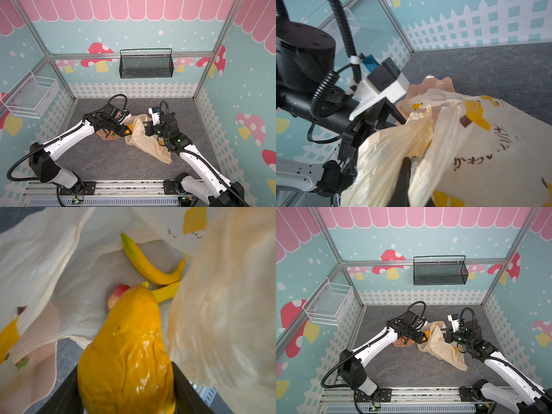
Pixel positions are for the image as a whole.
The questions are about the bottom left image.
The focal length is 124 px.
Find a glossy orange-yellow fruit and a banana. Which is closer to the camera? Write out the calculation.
Glossy orange-yellow fruit: at (127, 346), depth ≈ 6.7 cm
Banana: at (147, 268), depth ≈ 28.1 cm
Compare the depths: 6.7 < 28.1
Closer to the camera: glossy orange-yellow fruit
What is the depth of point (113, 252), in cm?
29.2
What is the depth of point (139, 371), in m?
0.064
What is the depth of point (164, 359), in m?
0.071
